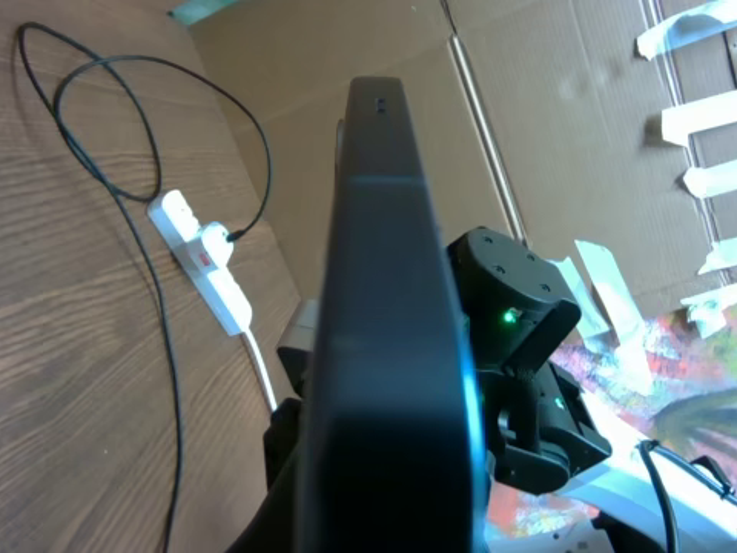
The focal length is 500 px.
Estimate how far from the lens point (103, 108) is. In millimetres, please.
approx. 565 millimetres

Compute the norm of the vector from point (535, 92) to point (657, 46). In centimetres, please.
approx. 19.9 centimetres

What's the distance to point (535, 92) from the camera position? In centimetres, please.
approx. 87.2 centimetres

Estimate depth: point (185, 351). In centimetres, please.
approx. 56.0 centimetres

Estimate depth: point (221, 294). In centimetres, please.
approx. 63.8 centimetres

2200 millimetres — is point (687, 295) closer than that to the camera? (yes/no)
yes

